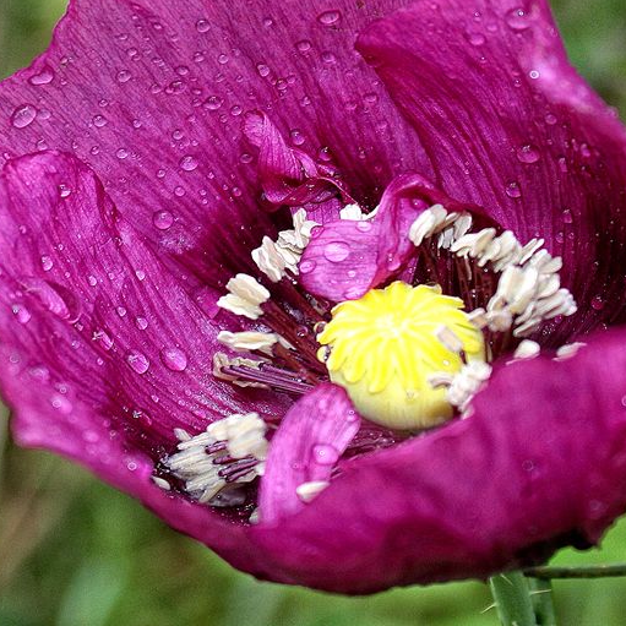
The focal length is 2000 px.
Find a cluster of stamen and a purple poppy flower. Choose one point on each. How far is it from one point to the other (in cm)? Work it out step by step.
Cluster of stamen: at (373, 341), depth ≈ 20.1 cm
Purple poppy flower: at (332, 262), depth ≈ 21.2 cm
Difference in the image plane ≈ 0.9 cm
Depth difference = 21.2 − 20.1 = 1.1 cm
Distance = √(difference in the image plane² + depth difference²) = √(0.9² + 1.1²) = 1.4 cm
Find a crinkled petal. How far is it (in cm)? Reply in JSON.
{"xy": [203, 81], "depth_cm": 21.1}
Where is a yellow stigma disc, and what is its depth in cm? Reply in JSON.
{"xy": [398, 353], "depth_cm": 19.8}
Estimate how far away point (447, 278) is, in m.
0.216
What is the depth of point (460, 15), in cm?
19.0
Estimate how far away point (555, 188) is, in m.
0.203
